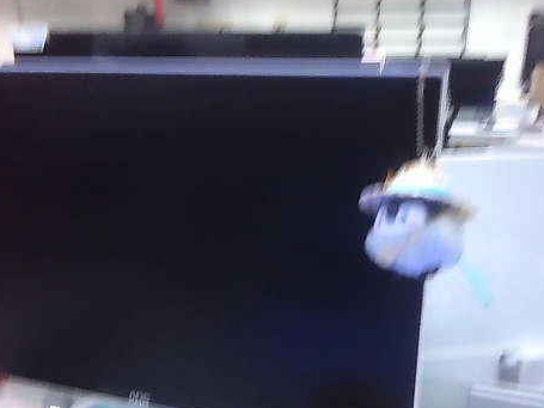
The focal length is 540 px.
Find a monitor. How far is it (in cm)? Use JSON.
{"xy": [169, 232], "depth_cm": 45.3}
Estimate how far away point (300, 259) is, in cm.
42.4
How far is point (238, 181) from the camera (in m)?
0.419
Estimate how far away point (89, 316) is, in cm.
51.6
